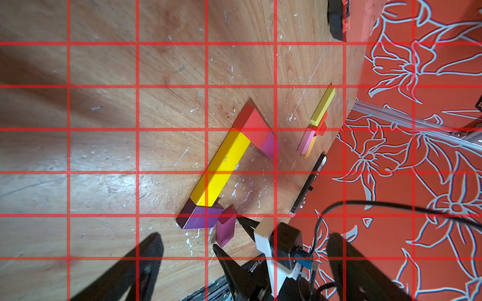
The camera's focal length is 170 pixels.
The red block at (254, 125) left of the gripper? No
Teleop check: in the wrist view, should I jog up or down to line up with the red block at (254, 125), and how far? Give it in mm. Jog 17 mm up.
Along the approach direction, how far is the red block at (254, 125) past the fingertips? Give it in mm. 129 mm along the approach axis.
